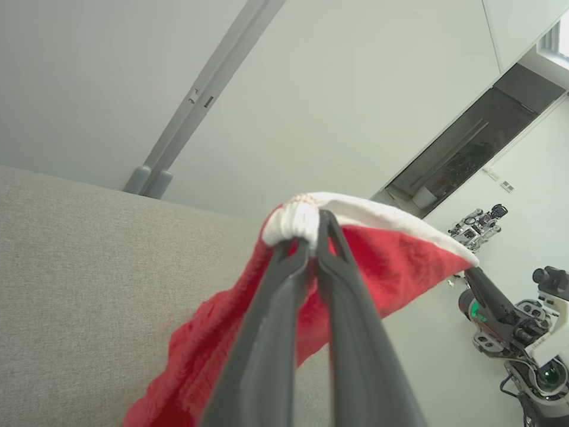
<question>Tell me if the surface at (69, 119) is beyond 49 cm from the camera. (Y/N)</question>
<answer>Y.</answer>
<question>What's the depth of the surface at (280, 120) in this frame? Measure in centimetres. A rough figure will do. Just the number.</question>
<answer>89</answer>
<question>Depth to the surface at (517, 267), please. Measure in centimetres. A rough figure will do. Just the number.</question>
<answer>320</answer>
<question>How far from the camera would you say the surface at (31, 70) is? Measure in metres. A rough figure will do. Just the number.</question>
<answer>0.55</answer>
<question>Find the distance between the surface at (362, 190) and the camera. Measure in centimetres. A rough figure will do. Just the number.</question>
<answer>136</answer>
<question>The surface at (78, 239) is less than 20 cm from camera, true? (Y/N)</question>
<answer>N.</answer>
